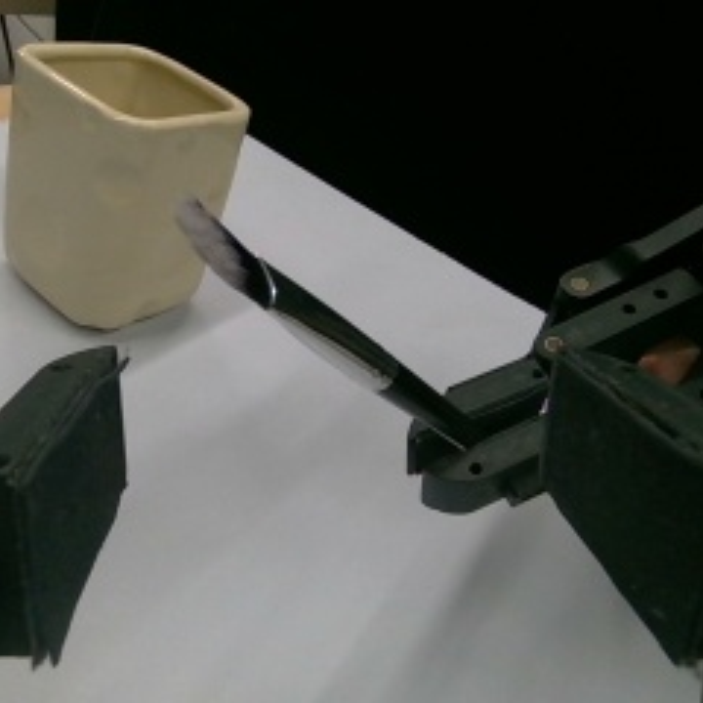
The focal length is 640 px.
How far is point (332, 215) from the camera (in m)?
0.491
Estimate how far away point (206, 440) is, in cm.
27.1
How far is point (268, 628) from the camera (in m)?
0.214
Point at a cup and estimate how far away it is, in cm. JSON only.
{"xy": [118, 177], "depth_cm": 24.5}
